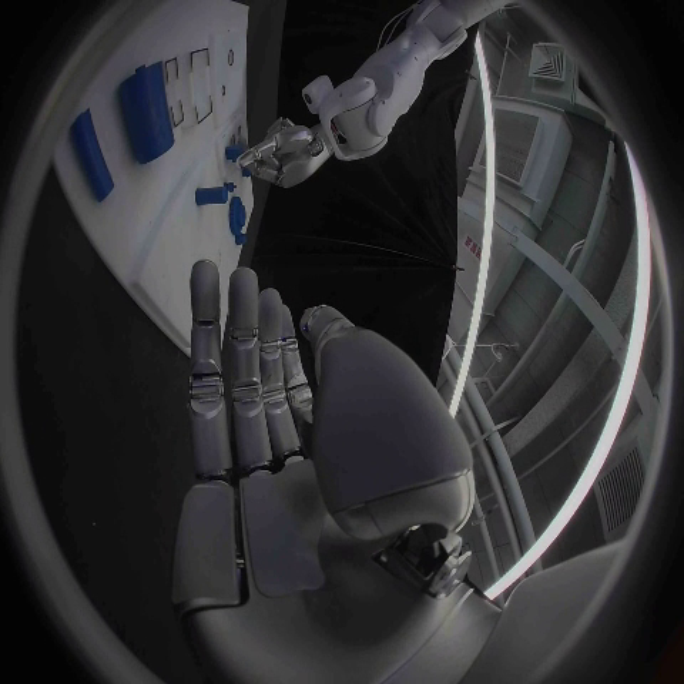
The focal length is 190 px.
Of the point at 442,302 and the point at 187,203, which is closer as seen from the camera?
the point at 187,203

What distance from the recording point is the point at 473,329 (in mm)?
1418

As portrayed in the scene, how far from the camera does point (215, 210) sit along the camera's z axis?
0.23 meters

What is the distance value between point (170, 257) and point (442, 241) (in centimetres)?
120.6

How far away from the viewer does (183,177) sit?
13.3 centimetres

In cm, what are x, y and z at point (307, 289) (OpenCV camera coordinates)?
(-12.7, -18.0, 83.3)

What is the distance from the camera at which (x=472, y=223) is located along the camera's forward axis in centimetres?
203.1

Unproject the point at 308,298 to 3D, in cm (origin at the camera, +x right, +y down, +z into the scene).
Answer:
(-12.1, -15.0, 83.8)

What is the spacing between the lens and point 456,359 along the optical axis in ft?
7.21

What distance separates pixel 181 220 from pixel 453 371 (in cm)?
273.8

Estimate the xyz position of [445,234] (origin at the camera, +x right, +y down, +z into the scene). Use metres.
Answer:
(0.646, -0.504, 0.963)

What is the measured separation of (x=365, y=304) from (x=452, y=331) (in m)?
2.08

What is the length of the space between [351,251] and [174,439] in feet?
2.77

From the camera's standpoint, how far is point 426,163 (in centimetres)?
85.6

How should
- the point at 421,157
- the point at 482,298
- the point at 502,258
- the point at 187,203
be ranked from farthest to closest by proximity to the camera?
the point at 502,258
the point at 482,298
the point at 421,157
the point at 187,203

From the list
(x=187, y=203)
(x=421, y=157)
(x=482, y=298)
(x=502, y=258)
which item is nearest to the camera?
(x=187, y=203)

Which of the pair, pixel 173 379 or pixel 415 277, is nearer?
pixel 173 379

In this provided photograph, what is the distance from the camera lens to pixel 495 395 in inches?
79.19

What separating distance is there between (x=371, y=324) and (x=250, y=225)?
65.8 cm

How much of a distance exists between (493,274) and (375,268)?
6.688 feet

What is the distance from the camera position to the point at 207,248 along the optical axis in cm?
20.3

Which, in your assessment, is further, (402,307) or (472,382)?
(472,382)

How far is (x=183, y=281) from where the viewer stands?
15.6cm
